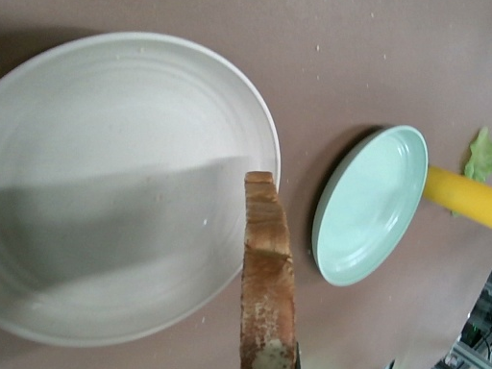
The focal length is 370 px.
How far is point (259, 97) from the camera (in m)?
0.25
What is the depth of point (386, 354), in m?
0.84
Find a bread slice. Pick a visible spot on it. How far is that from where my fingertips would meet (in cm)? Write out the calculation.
Where the fingertips would meet: at (273, 362), depth ≈ 16.4 cm
Bread slice: at (267, 298), depth ≈ 11.9 cm
Forward = object depth - fingertip depth = 11.9 - 16.4 = -4.5 cm
Right of the fingertips ≈ 0.1 cm
Down from the fingertips ≈ -3.8 cm
Straight-line distance = sqrt(forward^2 + right^2 + down^2) = sqrt((-4.5)^2 + 0.1^2 + (-3.8)^2) = 5.9 cm
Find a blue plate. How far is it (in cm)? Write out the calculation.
Pixel: (369, 200)
Edges: (327, 279), (409, 127)
Span in the image = sqrt((409 - 327)^2 + (279 - 127)^2) = 173 px
True span ≈ 19.7 cm
Depth = focal length * true span / span in the image = 370 * 19.7 / 173 = 42.1 cm
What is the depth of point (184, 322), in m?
0.33
